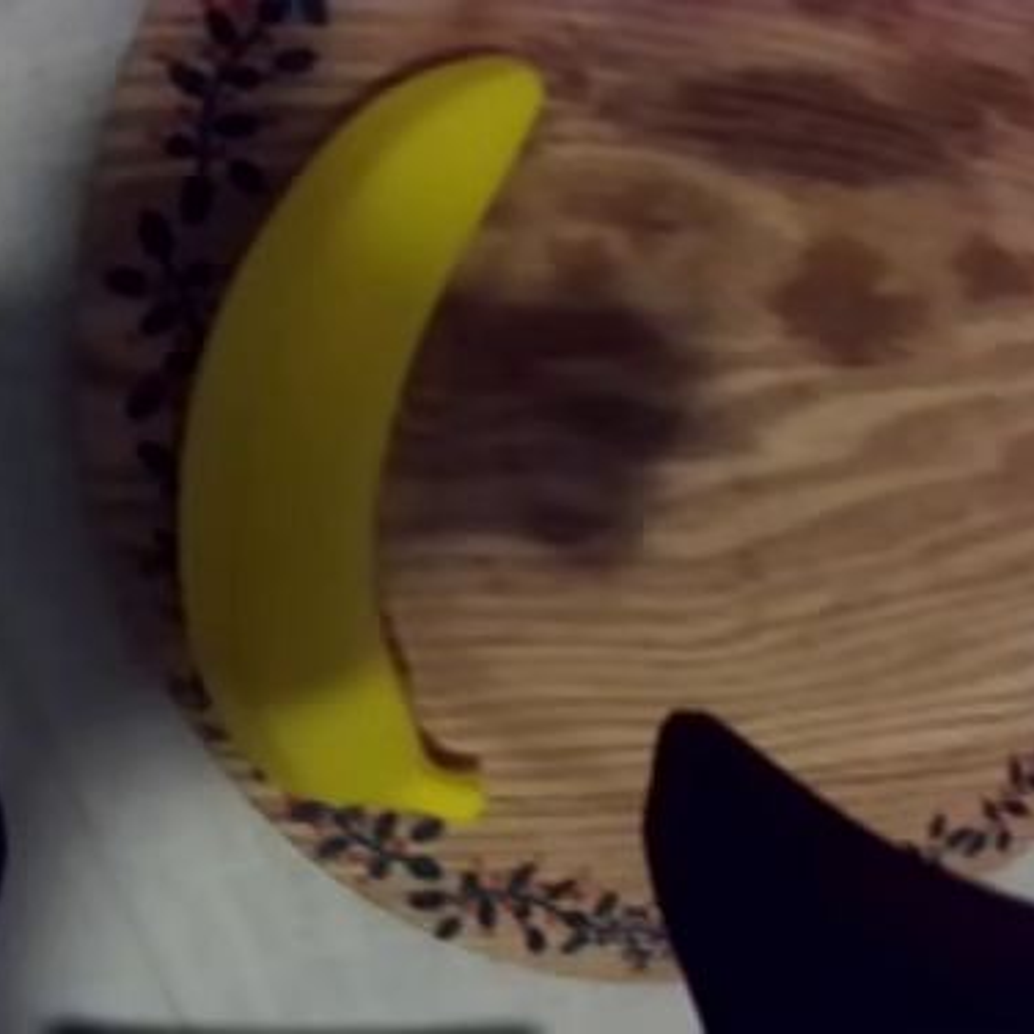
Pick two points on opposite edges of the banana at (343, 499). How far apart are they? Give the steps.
True size ≈ 12.6 cm
Edges: (318, 798), (378, 96)
Apparent size = √((378 − 318)² + (798 − 96)²) = 705 px
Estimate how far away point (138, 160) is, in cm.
18.2
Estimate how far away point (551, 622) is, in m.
0.22
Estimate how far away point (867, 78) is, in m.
0.19
